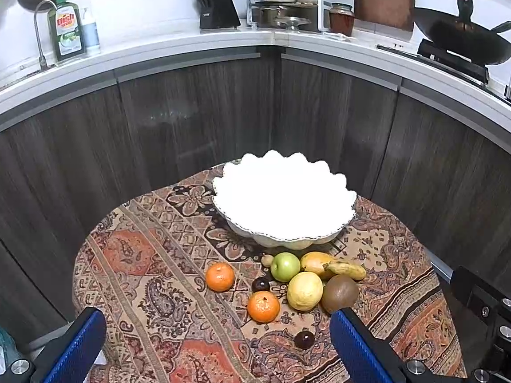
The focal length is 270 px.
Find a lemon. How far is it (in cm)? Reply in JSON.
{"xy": [306, 286], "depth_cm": 37.1}
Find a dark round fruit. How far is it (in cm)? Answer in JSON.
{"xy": [303, 340], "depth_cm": 34.4}
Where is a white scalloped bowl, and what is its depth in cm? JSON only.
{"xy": [310, 205], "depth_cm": 56.2}
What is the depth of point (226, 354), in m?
0.35
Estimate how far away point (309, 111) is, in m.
0.65
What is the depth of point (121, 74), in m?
0.49
